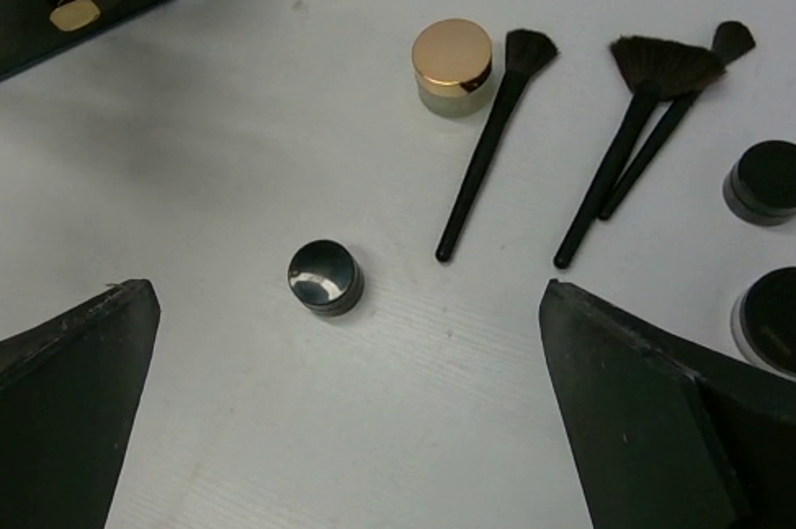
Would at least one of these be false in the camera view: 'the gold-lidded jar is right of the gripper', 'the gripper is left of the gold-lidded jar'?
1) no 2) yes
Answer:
1
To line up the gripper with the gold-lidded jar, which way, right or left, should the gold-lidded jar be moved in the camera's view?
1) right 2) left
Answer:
2
